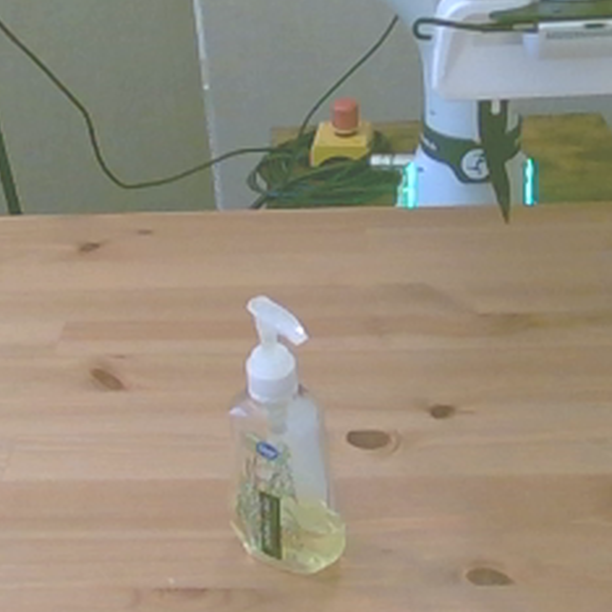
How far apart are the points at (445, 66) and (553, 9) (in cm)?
8.0
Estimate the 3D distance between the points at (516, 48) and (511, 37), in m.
0.008
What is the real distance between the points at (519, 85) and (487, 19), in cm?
5.1
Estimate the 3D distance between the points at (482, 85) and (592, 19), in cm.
8.4
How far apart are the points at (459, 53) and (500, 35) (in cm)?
3.1
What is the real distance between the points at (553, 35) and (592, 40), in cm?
2.7
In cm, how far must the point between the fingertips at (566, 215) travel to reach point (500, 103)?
10.8
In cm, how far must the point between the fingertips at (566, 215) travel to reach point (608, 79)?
11.2
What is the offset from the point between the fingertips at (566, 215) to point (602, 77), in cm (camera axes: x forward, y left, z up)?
-6.7, -0.9, 9.1
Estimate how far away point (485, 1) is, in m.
0.68
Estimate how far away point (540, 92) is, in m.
0.72
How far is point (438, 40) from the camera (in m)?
0.70
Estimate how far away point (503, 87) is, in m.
0.72
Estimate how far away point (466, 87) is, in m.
0.72
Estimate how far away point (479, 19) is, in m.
0.69
